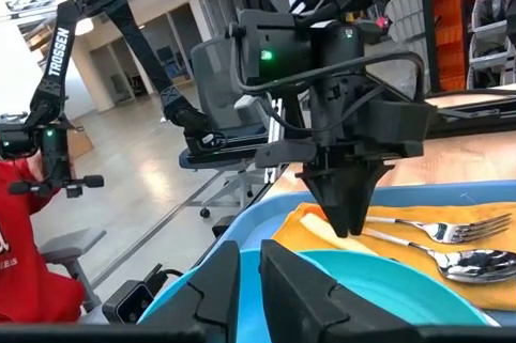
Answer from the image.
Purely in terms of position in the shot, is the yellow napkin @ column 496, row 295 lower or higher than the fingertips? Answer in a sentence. In the shot, the yellow napkin @ column 496, row 295 appears lower than the fingertips.
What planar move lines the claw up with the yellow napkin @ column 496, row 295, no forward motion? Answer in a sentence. Shift it 203 mm right and 106 mm down.
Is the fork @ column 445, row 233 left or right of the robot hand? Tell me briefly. Right, no doubt.
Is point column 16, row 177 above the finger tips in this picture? Yes.
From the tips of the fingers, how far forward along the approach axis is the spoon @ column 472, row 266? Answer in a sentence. It's 145 mm.
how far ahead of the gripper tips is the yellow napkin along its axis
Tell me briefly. Approximately 120 mm.
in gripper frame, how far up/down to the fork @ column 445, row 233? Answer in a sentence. It's 91 mm down in the gripper's frame.
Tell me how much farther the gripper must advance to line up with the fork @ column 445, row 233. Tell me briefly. Approximately 193 mm.
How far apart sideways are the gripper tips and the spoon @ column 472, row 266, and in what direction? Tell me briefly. Roughly 200 mm right.
